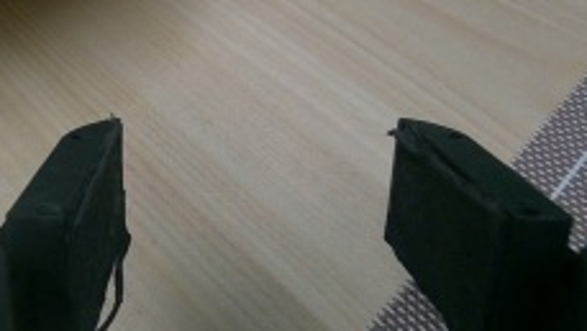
Question: Pixel column 575, row 203 vs pixel column 539, row 270: is the first one nearer the camera?
Answer: no

Question: Does the camera see pixel column 475, row 268 at a greater distance than pixel column 306, row 160?
Answer: no

Question: What is the depth value of pixel column 521, row 201? Roughly is fine.
Answer: about 8 cm

